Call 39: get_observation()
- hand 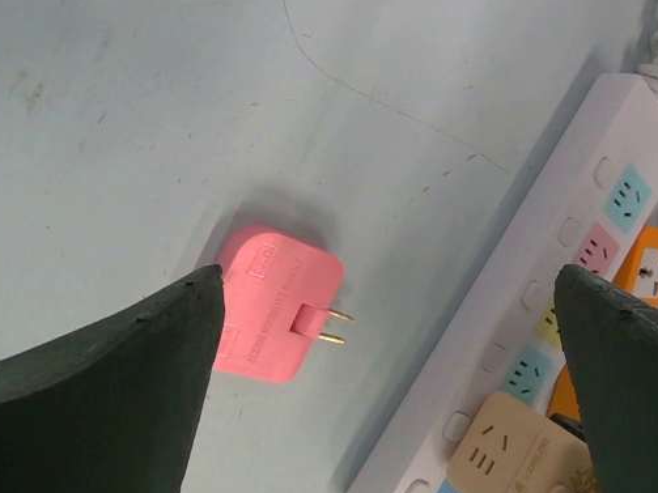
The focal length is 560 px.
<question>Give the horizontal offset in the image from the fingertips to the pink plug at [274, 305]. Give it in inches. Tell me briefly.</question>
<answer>Estimate: 2.0 inches to the left.</answer>
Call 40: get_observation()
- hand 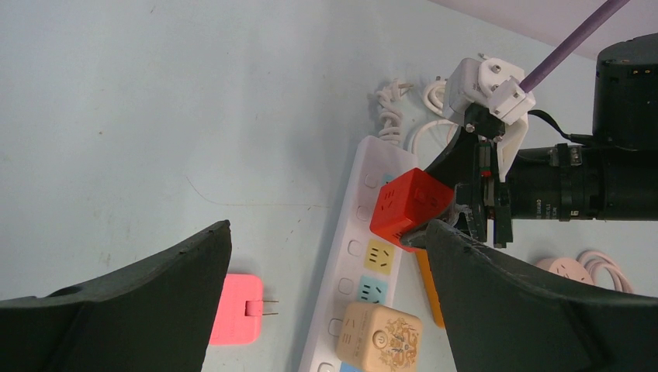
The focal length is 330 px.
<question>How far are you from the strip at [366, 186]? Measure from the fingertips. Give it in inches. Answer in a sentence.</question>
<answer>The fingertips are 9.9 inches from the strip at [366, 186].</answer>
